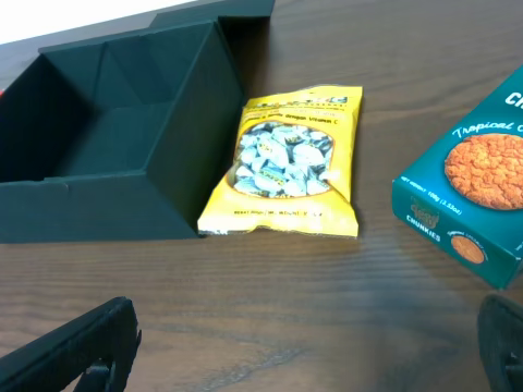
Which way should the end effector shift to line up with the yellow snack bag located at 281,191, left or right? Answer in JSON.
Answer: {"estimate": "left"}
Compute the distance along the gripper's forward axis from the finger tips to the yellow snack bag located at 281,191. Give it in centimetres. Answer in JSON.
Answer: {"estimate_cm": 15.5}
